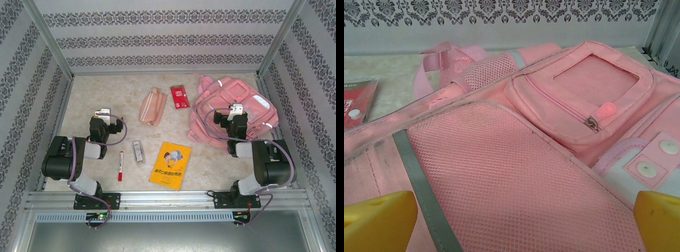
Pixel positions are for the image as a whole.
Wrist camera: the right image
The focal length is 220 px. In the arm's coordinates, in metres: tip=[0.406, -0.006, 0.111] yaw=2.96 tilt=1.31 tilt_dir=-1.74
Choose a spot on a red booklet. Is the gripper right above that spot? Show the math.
Red booklet: pixel (355, 105)
Where the gripper would land: (527, 246)
Error right in the picture: about -0.220 m
Error up in the picture: about 0.178 m
Picture right, in the arm's axes = (cos(yaw), sin(yaw)) = (cos(2.96), sin(2.96)) = (-0.984, 0.181)
Picture up, in the arm's axes = (-sin(yaw), cos(yaw)) = (-0.181, -0.984)
Move = error right * picture right + error up * picture up = -0.220 * (-0.984, 0.181) + 0.178 * (-0.181, -0.984) = (0.184, -0.215) m
Goal = tip + move = (0.406, -0.006) + (0.184, -0.215) = (0.590, -0.221) m
Distance to move = sqrt(0.184^2 + (-0.215)^2) = 0.283 m
Lined up (within 0.02 m)? 0.283 >= 0.02, so no
